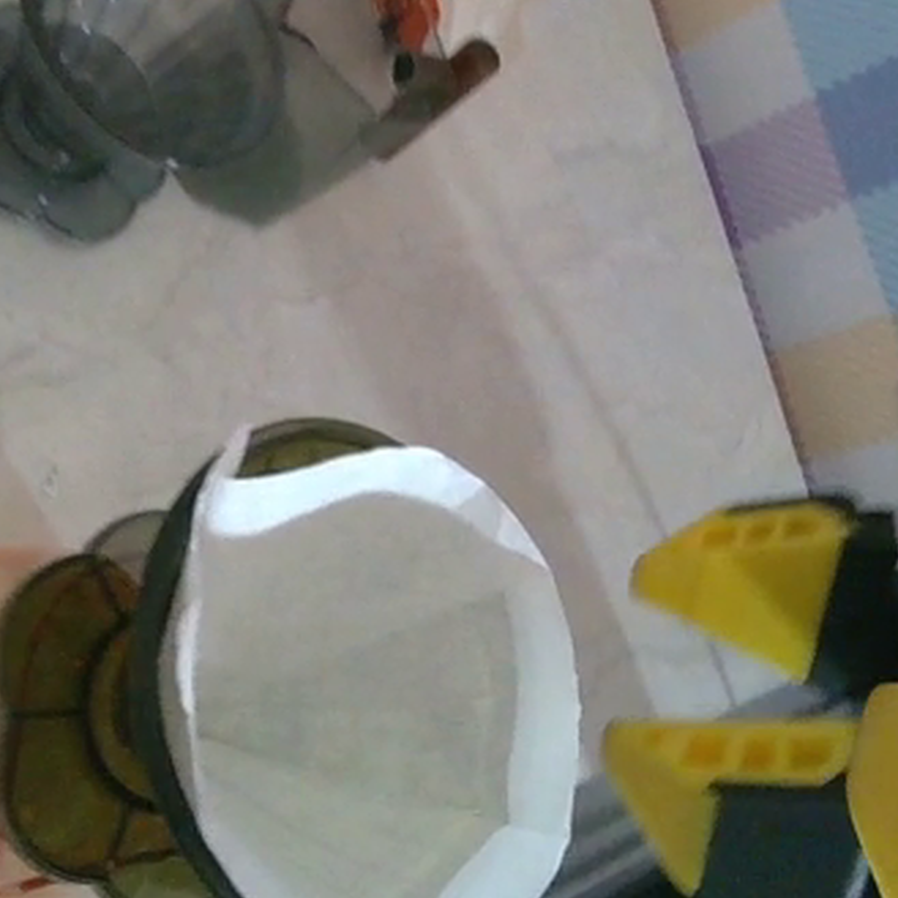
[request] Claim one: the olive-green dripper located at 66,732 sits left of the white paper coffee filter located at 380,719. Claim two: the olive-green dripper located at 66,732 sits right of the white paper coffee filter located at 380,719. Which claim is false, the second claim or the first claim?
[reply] The second claim
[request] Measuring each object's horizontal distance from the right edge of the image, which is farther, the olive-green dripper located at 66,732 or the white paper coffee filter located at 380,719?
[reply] The olive-green dripper
